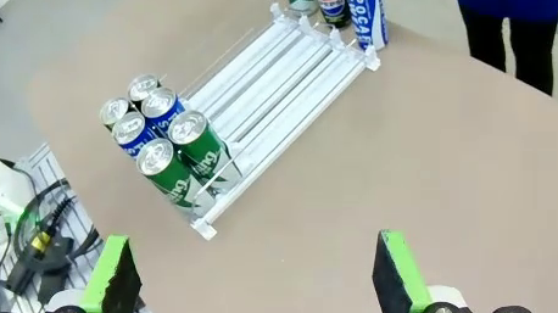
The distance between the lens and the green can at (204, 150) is 54.6 cm.
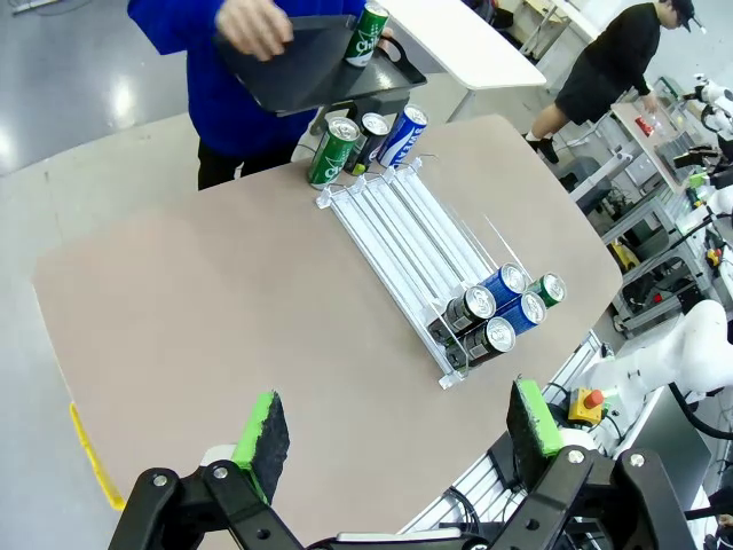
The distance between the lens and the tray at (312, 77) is 62.2 cm.
